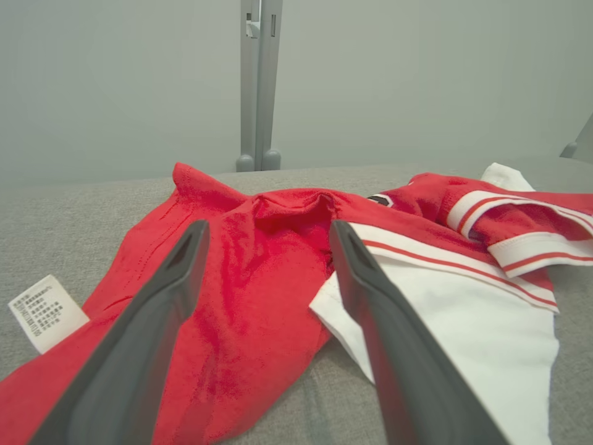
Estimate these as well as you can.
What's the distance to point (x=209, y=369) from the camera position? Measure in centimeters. 14.2 cm
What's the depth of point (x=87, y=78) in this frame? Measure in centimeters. 45.8 cm
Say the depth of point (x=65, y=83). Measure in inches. 17.7 in
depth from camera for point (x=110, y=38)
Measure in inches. 17.2 in
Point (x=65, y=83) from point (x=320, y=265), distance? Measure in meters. 0.545 m
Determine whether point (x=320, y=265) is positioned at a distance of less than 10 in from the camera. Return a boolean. true
